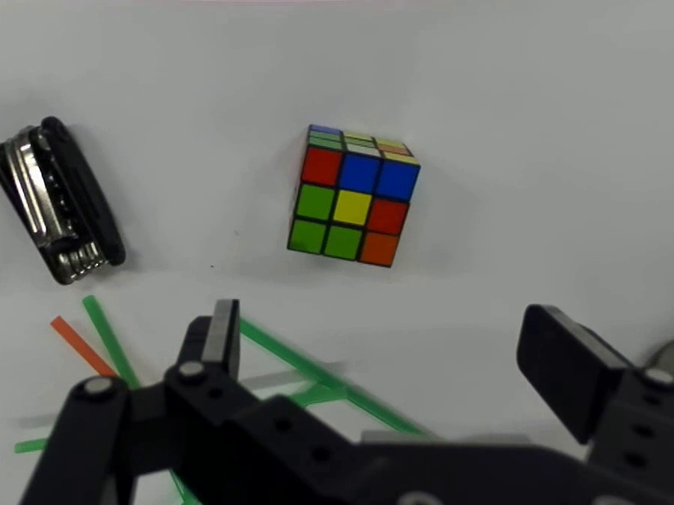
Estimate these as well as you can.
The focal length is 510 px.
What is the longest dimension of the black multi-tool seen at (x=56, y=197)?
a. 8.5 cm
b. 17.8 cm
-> a
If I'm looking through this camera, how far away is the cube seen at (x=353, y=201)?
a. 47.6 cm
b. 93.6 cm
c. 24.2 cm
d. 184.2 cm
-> c
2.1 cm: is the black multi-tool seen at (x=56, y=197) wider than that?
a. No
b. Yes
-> b
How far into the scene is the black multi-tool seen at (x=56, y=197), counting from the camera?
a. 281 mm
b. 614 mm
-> a
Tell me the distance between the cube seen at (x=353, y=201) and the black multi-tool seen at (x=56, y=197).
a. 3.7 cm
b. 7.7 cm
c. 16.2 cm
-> c
